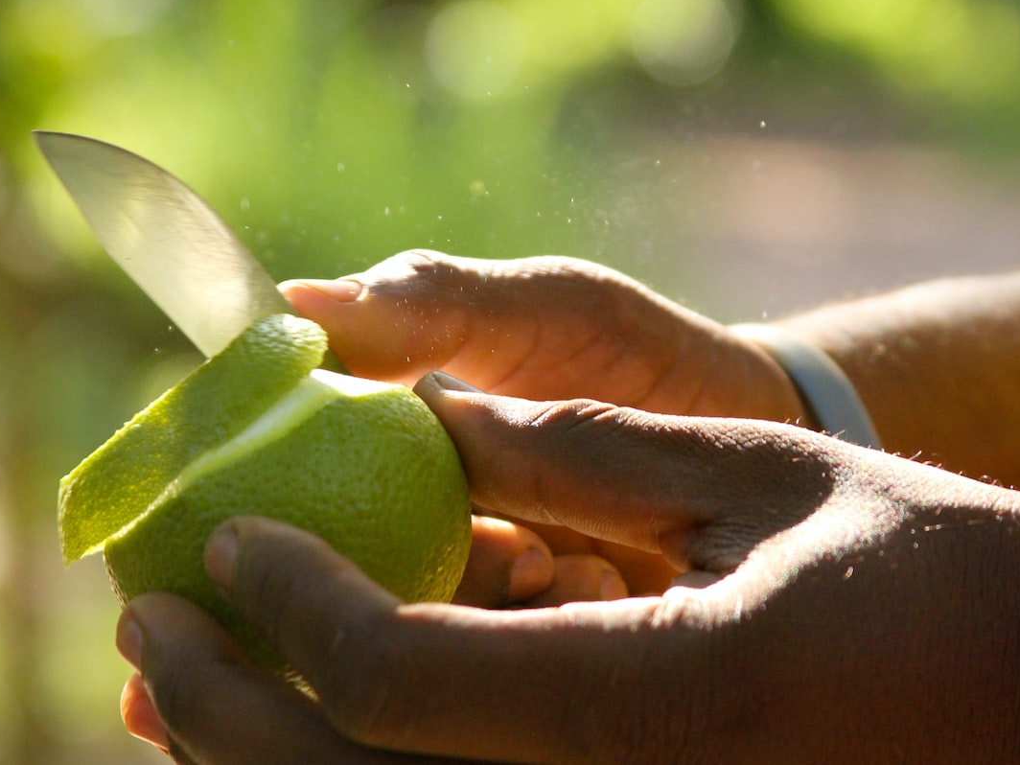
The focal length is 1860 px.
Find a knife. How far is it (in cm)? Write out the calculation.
Pixel: (166, 241)
Endpoints: (39, 129), (343, 369)
Size in the image = √((343 - 39)² + (369 - 129)²) = 387 px
Physical size ≈ 7.8 cm
Distance = focal length × physical size / size in the image = 1860 × 7.8 / 387 = 37.5 cm
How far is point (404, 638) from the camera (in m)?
0.313
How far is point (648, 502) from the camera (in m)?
0.355
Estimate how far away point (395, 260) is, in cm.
43.1
